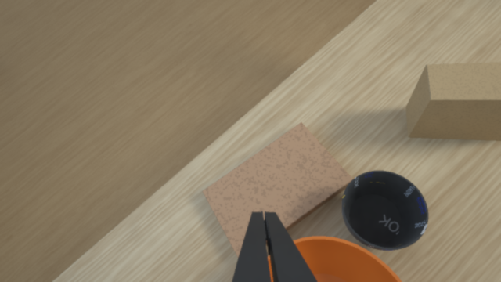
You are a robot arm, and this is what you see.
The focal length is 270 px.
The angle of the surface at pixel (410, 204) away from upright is 9 deg.
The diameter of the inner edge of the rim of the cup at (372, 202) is 71 millimetres.
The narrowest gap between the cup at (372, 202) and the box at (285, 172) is 12 millimetres.
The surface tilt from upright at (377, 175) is 3 deg.
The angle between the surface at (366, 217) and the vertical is 90 deg.
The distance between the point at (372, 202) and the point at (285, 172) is 105 millimetres.
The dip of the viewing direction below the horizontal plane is 60 deg.
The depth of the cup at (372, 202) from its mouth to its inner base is 54 millimetres.
